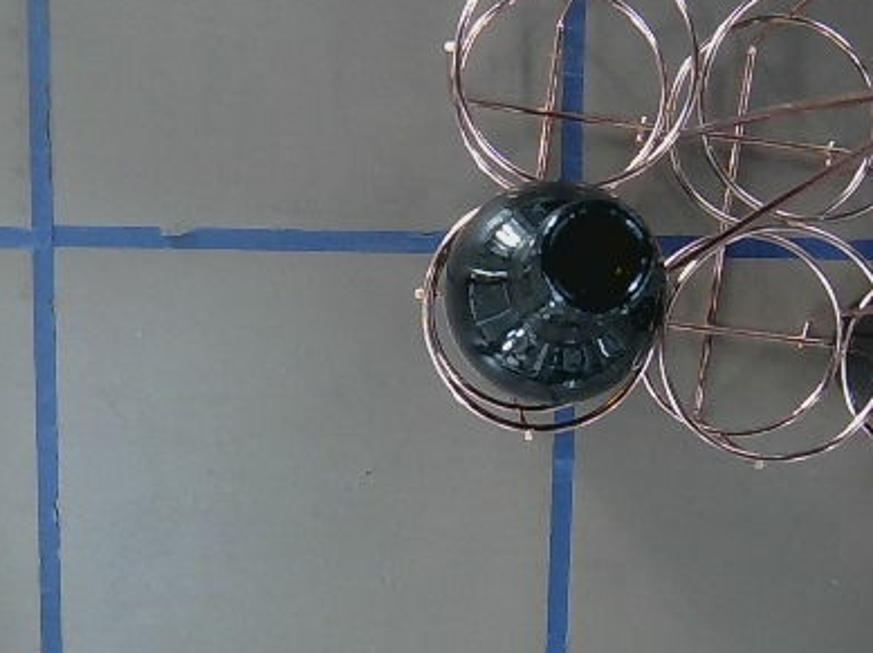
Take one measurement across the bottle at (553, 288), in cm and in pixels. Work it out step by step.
Physical span ~ 6.9 cm
Endpoints: (533, 184), (576, 400)
Span in pixels = sqrt((576 - 533)**2 + (400 - 184)**2) = 220 px
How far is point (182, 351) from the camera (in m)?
0.487
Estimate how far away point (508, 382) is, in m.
0.331
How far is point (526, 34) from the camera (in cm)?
47.3
